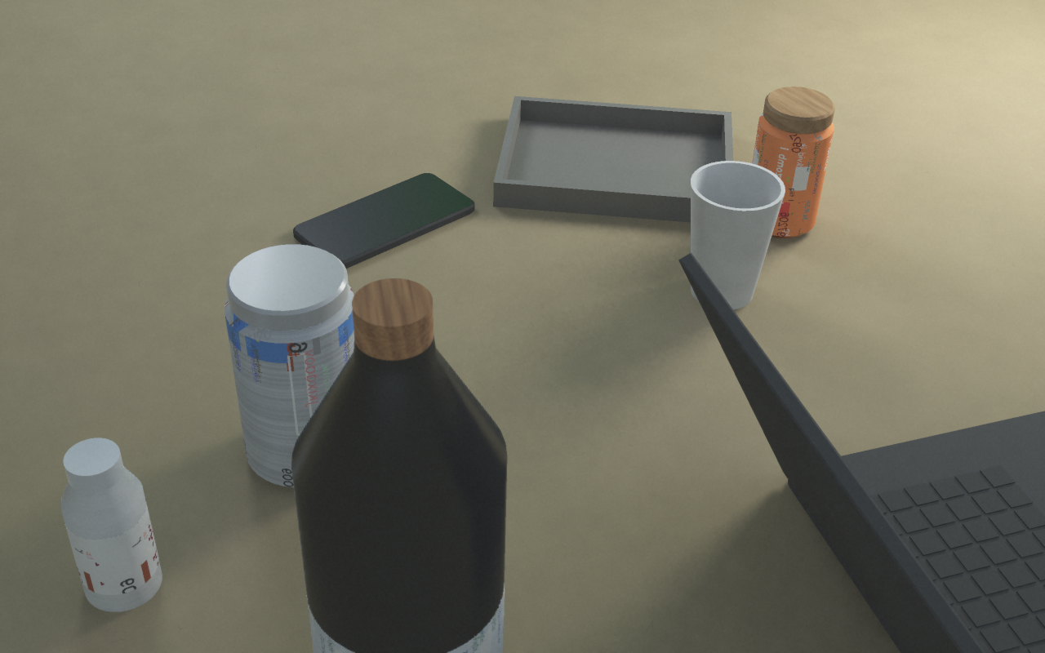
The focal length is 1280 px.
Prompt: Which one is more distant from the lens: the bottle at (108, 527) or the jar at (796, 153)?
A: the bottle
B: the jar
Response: B

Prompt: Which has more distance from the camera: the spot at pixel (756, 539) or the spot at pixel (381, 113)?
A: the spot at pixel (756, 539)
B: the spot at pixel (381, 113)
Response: B

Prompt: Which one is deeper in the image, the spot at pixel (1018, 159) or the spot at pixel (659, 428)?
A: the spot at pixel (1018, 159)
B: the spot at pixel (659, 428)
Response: A

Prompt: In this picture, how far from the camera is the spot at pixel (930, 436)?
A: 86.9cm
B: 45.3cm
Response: A

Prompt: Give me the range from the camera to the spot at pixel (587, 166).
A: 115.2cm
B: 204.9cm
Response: A

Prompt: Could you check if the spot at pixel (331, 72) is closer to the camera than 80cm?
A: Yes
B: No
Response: B

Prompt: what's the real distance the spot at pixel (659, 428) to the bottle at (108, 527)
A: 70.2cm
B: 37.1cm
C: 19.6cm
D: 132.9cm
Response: B

